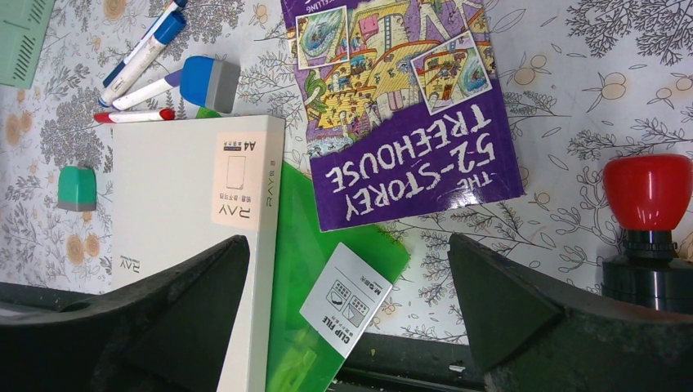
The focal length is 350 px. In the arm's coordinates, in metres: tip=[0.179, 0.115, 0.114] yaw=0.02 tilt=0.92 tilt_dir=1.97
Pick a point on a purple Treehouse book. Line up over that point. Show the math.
Purple Treehouse book: pixel (412, 153)
Where the gripper would land: (420, 219)
Error right in the picture ≈ 0.001 m
Error up in the picture ≈ 0.045 m
Picture right, in the arm's axes = (cos(yaw), sin(yaw)) = (cos(0.02), sin(0.02)) = (1.000, 0.020)
Picture up, in the arm's axes = (-sin(yaw), cos(yaw)) = (-0.020, 1.000)
Move = error right * picture right + error up * picture up = 0.001 * (1.000, 0.020) + 0.045 * (-0.020, 1.000) = (0.000, 0.045) m
Goal = tip + move = (0.179, 0.115) + (0.000, 0.045) = (0.179, 0.160) m
Distance to move = sqrt(0.000^2 + 0.045^2) = 0.045 m
Lined up already (within 0.02 m)? 0.045 >= 0.02, so no
